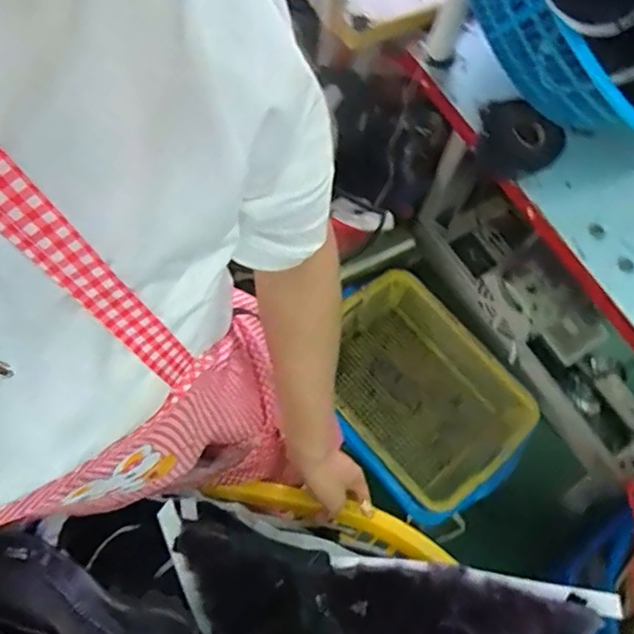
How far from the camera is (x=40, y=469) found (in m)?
0.262

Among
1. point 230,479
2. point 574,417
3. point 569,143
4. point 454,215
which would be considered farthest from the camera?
point 454,215

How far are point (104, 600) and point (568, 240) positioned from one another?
75.4cm

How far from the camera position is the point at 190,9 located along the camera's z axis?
0.564ft

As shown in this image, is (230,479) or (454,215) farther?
(454,215)

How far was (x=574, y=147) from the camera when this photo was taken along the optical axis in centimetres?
88.5

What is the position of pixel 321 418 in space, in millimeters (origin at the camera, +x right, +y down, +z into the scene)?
(4, 100, 559)

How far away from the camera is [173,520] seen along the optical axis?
19.99 inches

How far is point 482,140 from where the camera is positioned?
871 mm

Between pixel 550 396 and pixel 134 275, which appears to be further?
pixel 550 396

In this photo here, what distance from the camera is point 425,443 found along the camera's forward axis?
134.0 cm

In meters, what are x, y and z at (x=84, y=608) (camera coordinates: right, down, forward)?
(-0.203, 0.255, 0.500)

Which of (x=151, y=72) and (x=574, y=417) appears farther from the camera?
(x=574, y=417)

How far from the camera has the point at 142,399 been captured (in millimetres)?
275

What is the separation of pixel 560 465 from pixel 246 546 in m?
1.169

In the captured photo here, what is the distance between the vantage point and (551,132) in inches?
32.86

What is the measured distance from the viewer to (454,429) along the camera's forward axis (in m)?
1.347

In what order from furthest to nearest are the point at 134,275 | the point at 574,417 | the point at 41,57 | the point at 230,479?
the point at 574,417, the point at 230,479, the point at 134,275, the point at 41,57

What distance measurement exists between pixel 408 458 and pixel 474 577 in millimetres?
814

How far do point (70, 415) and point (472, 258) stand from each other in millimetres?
1486

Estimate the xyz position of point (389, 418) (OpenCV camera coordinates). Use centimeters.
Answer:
(17.4, 24.3, 137.3)

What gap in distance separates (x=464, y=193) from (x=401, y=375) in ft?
1.827

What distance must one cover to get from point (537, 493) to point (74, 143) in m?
1.453
